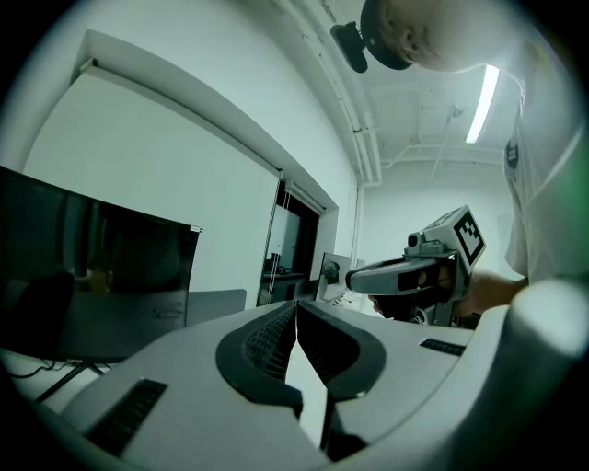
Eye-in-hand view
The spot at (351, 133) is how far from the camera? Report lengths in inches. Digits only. 64.8
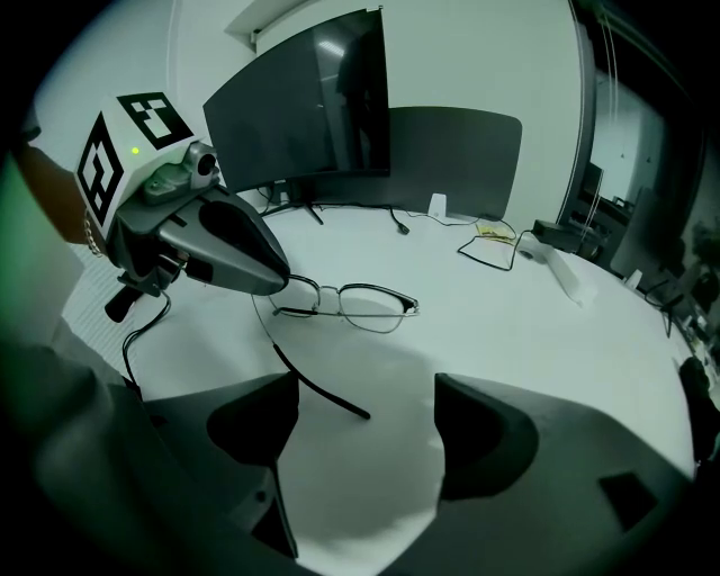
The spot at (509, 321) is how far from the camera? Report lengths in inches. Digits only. 6.1
